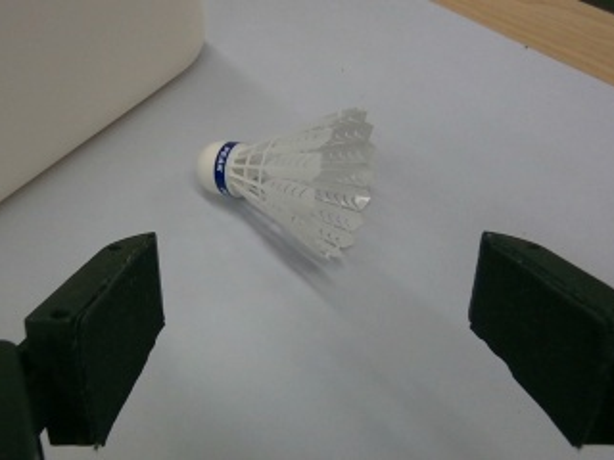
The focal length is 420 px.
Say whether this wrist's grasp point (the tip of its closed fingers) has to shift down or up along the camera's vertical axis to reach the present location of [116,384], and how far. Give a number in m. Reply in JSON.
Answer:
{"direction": "down", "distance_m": 0.022}

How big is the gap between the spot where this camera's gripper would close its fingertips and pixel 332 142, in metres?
0.07

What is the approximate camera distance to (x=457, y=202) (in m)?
0.21

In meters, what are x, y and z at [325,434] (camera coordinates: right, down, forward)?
(0.007, 0.077, 0.158)

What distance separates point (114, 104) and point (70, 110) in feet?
0.08

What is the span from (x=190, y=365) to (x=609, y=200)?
207 millimetres

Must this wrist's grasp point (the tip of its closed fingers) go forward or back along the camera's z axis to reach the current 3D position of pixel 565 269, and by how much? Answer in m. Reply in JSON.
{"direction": "back", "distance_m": 0.030}

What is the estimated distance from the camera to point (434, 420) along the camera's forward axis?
0.16m

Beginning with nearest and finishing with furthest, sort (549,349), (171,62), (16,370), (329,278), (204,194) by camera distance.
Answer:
1. (16,370)
2. (549,349)
3. (329,278)
4. (204,194)
5. (171,62)

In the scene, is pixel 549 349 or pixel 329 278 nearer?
pixel 549 349

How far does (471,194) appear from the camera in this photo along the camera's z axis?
0.683 feet

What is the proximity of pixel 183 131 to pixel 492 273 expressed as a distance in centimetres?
18.6

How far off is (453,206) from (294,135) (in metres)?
0.09

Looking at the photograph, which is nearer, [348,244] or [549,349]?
[549,349]

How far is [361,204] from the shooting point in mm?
206

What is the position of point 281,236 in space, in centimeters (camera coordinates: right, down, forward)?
(-1.3, 0.3, 19.8)

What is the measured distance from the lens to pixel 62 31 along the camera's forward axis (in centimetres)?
17.2

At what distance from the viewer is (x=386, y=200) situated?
0.21 m

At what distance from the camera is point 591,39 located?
0.28 m

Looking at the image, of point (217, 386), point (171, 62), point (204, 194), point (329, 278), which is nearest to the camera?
point (217, 386)

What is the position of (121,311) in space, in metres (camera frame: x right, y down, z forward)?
(-0.035, 0.015, 0.076)

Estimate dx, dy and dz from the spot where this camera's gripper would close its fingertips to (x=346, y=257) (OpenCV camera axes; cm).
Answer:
(1.6, 0.6, 8.0)

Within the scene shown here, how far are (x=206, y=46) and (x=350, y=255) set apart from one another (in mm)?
168

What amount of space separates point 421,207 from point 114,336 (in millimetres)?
162

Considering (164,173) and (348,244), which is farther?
(164,173)

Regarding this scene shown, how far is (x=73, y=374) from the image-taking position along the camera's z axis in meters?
0.06

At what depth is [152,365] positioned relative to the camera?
169 millimetres
